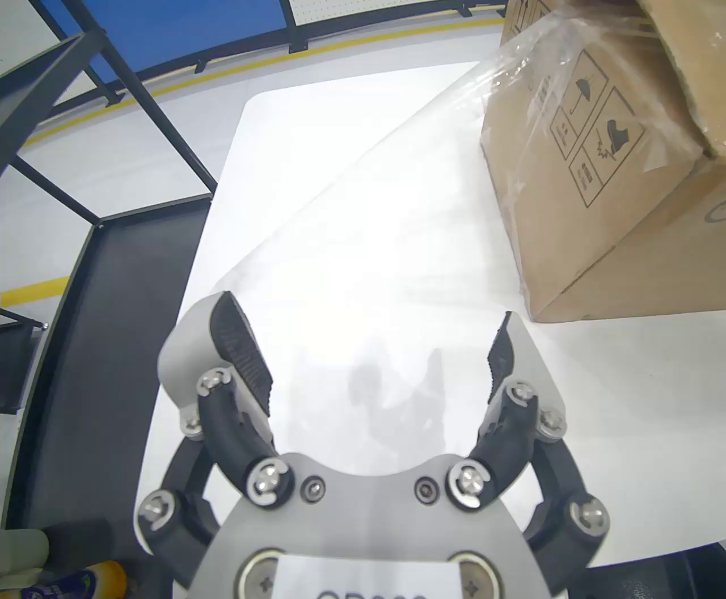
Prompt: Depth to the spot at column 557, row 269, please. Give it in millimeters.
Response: It's about 180mm away.

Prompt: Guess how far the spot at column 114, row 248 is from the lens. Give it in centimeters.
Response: Looks like 61.8cm.

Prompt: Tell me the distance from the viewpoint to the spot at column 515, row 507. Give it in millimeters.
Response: It's roughly 172mm from the lens.

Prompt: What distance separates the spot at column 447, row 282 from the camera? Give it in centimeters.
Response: Roughly 25.1cm from the viewpoint.

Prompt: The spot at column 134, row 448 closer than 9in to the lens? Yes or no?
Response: No

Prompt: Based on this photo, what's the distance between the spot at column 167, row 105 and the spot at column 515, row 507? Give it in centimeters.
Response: Straight line: 262.3cm.

